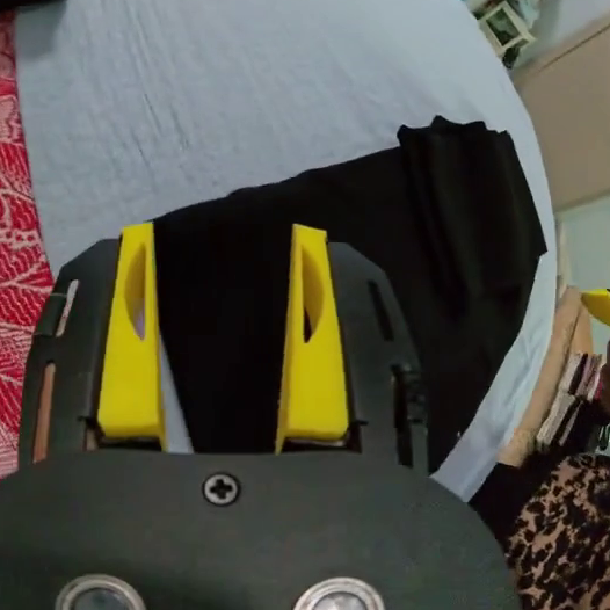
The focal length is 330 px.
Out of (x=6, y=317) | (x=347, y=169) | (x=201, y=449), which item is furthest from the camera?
(x=347, y=169)

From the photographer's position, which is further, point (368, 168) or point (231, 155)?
point (368, 168)

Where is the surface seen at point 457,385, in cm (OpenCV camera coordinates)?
(16.4, 8.9, 33.9)

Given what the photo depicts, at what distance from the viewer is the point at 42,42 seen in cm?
12.8

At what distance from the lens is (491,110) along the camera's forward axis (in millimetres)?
482

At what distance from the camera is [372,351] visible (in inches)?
3.39

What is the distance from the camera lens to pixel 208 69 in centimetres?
20.1

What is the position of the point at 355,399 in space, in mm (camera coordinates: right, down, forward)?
(12, 22, 77)

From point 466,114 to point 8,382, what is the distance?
0.600 meters

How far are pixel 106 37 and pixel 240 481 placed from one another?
11.09 inches

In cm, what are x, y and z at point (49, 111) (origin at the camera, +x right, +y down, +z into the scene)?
(-16.0, -11.9, 13.9)

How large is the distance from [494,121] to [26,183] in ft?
2.180

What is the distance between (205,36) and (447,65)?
413 mm

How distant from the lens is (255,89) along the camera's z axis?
22.4 centimetres

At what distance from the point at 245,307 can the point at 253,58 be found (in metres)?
0.210

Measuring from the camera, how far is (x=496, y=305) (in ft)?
1.223

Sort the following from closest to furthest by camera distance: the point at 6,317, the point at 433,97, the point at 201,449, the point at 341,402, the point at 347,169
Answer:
the point at 341,402
the point at 6,317
the point at 201,449
the point at 347,169
the point at 433,97

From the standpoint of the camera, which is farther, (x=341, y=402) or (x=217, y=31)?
(x=217, y=31)

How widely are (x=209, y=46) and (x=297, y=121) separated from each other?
3.89 inches

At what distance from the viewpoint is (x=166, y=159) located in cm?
18.3

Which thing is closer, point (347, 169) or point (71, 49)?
point (71, 49)

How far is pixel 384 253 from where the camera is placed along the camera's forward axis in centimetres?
29.9

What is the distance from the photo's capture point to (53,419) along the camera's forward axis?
56 mm
